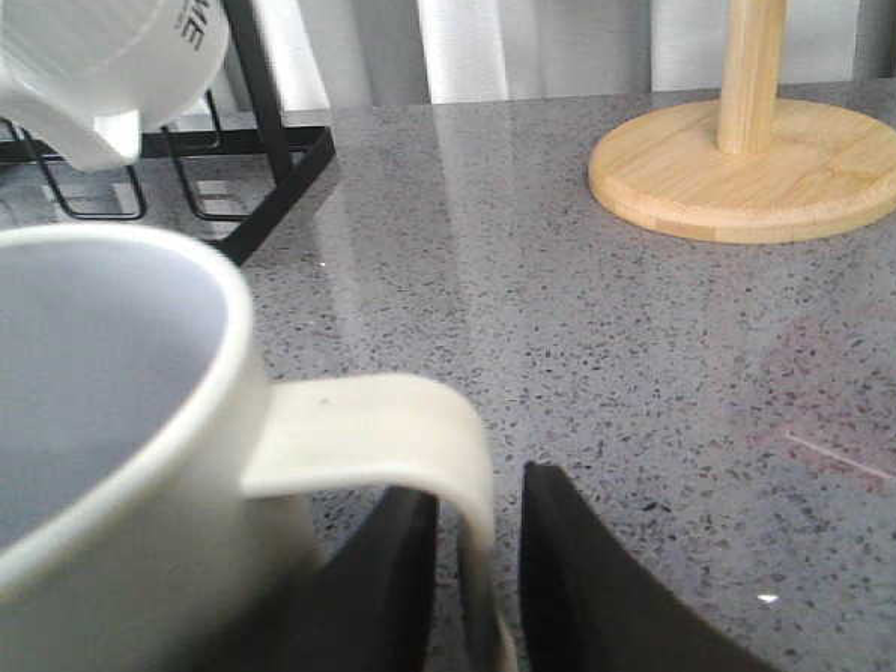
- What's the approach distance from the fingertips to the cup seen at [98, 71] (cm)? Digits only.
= 18.1
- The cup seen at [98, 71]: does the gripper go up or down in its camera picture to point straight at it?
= up
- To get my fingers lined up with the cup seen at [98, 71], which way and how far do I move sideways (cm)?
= 13.7 left
